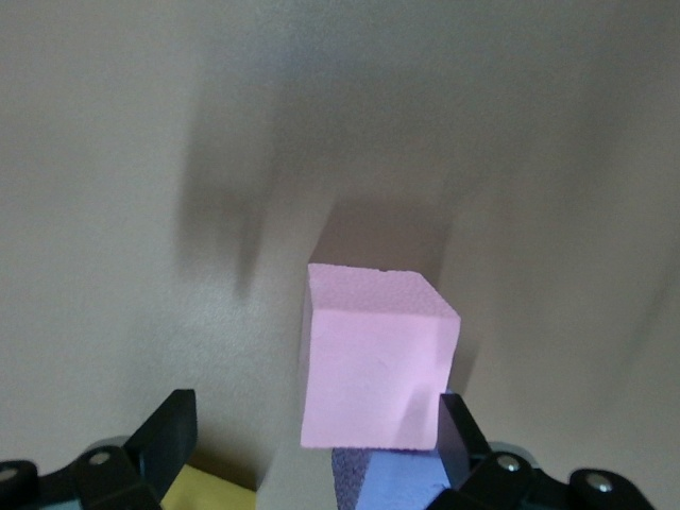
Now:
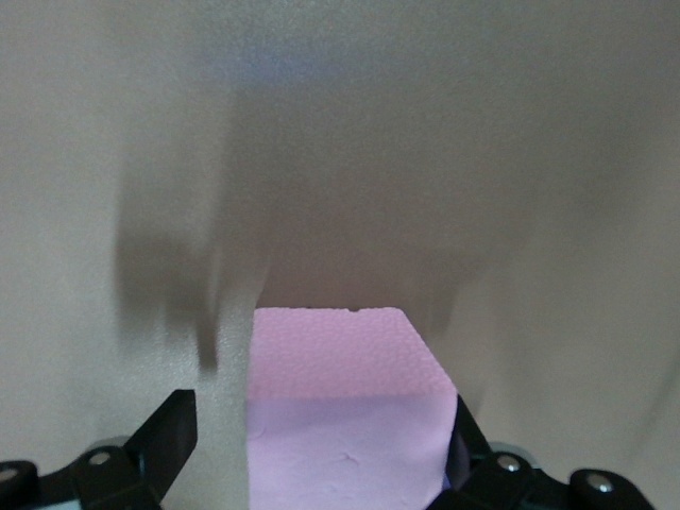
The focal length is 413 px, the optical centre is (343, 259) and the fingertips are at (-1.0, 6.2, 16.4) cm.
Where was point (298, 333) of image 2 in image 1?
[343, 279]
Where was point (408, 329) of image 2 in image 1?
[425, 284]
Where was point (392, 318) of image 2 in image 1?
[413, 277]
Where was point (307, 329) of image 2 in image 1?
[350, 278]
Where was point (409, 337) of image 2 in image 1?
[426, 288]
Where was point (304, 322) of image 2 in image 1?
[347, 274]
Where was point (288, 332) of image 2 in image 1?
[336, 278]
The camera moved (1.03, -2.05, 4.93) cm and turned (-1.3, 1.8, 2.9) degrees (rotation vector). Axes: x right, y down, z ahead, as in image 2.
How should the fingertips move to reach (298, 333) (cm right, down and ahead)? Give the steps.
Match in image 1: (343, 279)
Lens distortion: small
Corrected for the turn = (343, 279) rotated by (1.3, -1.8, -2.9) degrees = (331, 270)
Shift in y = 270 − 333 = -63 px
Pixels from centre = 270 − 259 = 11 px
Depth = (focal length × move down − pixels from centre × move ahead) ÷ shift = (413 × (-2.05) − 11 × 4.93) ÷ (-63) = (-846.65 − 54.23) ÷ (-63) = -900.88 ÷ (-63) = 14.3 cm
Right of the camera = (x − centre x) × depth ÷ focal length = (298 − 343) × 14.3 ÷ 413 = -1.6 cm
Down from the camera = (y − centre y) × depth ÷ focal length = (333 − 259) × 14.3 ÷ 413 = 2.6 cm
Offset = (right, down, depth) − fingertips = (-1.6, 2.6, 14.3) − (-1.0, 6.2, 16.4) = (-0.6, -3.6, -2.1) cm
Between the fingers? no
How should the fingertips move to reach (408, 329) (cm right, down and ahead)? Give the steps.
Match in image 1: (425, 284)
Lens distortion: small
Corrected for the turn = (425, 284) rotated by (1.3, -1.8, -2.9) degrees = (412, 271)
Shift in y = 271 − 329 = -58 px
Pixels from centre = 271 − 259 = 12 px
Depth = (focal length × move down − pixels from centre × move ahead) ÷ shift = (413 × (-2.05) − 12 × 4.93) ÷ (-58) = (-846.65 − 59.16) ÷ (-58) = -905.81 ÷ (-58) = 15.6 cm
Right of the camera = (x − centre x) × depth ÷ focal length = (408 − 343) × 15.6 ÷ 413 = 2.5 cm
Down from the camera = (y − centre y) × depth ÷ focal length = (329 − 259) × 15.6 ÷ 413 = 2.6 cm
Offset = (right, down, depth) − fingertips = (2.5, 2.6, 15.6) − (-1.0, 6.2, 16.4) = (3.5, -3.6, -0.8) cm
Between the fingers? no
